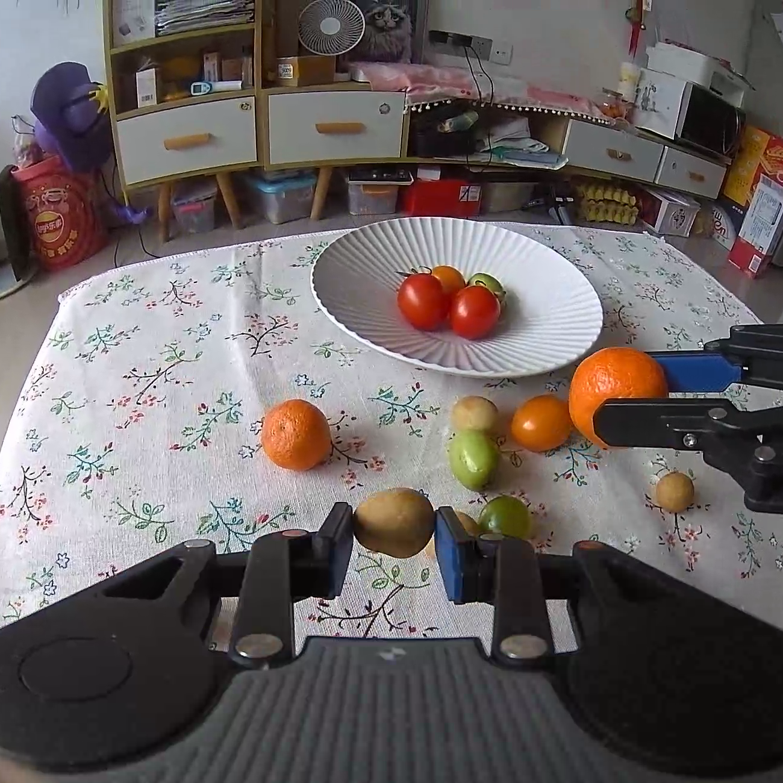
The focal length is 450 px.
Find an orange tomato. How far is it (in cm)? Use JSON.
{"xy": [541, 425], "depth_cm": 24.2}
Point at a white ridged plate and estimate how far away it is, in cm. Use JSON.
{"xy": [551, 321], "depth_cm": 30.3}
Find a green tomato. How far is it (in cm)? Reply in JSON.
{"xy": [504, 515], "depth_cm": 20.3}
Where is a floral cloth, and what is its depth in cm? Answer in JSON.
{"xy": [129, 452], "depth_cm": 23.3}
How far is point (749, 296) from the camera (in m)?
1.278
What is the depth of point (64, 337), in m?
0.301
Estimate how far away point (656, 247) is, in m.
0.507
